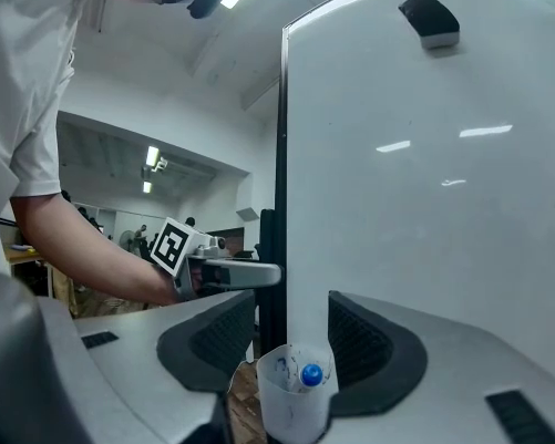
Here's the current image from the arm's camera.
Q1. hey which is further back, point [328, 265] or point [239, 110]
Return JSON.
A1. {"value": "point [239, 110]"}

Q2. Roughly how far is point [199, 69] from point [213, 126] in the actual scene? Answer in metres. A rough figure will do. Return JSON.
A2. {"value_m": 0.8}

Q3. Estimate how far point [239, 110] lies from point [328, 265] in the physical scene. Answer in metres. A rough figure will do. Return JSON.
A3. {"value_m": 2.8}

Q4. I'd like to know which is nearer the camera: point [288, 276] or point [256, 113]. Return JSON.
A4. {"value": "point [288, 276]"}

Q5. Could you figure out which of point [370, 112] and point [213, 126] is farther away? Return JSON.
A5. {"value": "point [213, 126]"}

